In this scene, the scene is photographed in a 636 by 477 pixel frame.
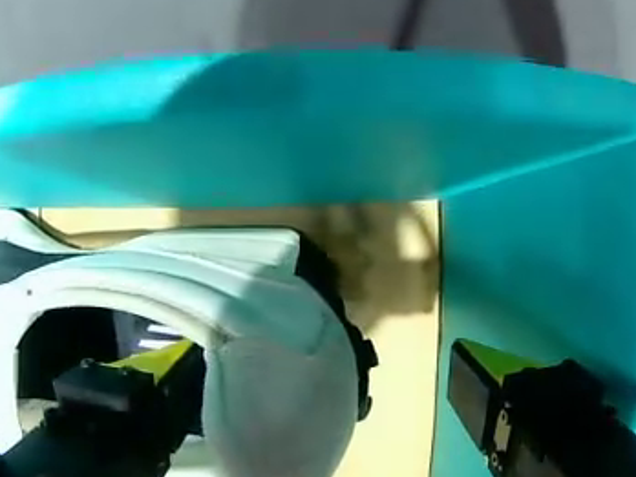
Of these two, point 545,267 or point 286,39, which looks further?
point 286,39

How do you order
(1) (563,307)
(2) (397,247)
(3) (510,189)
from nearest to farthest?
(1) (563,307) < (3) (510,189) < (2) (397,247)

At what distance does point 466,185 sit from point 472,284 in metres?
0.042

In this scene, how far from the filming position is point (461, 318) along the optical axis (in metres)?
0.162

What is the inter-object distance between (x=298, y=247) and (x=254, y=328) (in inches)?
3.25

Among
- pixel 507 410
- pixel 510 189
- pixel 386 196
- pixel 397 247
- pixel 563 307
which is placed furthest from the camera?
pixel 397 247

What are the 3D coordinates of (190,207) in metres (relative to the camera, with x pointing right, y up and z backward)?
(-0.060, 0.014, -0.175)

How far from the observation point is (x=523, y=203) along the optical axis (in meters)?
0.107

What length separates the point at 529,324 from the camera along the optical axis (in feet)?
0.350

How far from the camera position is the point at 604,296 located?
0.236 ft

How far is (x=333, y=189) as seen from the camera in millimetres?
135

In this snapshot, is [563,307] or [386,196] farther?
[386,196]

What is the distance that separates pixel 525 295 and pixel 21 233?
223mm

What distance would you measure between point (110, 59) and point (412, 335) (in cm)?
21.8

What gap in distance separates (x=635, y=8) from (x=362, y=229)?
0.925 feet

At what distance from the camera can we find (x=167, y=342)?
13.7 centimetres

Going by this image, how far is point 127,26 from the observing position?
6.78 inches

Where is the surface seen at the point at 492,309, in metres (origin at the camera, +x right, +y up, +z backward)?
(0.064, -0.028, -0.132)

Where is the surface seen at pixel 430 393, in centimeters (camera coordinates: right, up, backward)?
(5.9, -8.5, -19.2)

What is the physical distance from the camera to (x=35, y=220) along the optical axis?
17.1 cm

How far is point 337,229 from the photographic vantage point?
0.181 metres

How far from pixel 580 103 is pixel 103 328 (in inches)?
6.45

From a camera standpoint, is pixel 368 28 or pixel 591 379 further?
pixel 368 28
